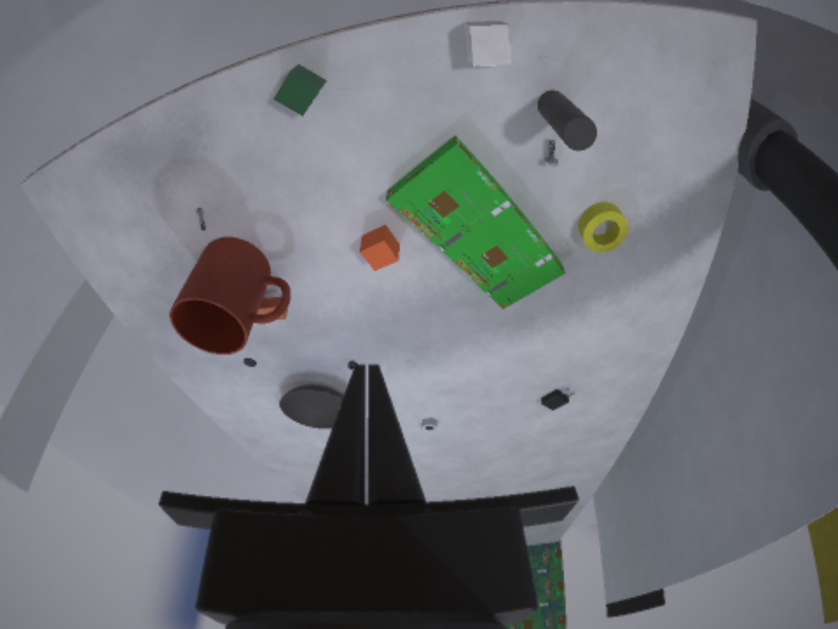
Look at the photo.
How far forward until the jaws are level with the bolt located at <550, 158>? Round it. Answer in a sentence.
Looking down the gripper's axis, the fingertips are behind the bolt located at <550, 158> by 0.23 meters.

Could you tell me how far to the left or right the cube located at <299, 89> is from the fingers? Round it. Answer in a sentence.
Centering the tool tip on the cube located at <299, 89> calls for a sideways translation of 0.06 meters to the left.

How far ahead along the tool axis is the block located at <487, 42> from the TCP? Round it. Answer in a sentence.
Only counting the approach direction, the block located at <487, 42> is forward of the fingertip plane by 0.20 meters.

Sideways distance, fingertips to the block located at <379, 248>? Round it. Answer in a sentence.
The left/right displacement of the block located at <379, 248> relative to the tool tip is 0.01 meters to the right.

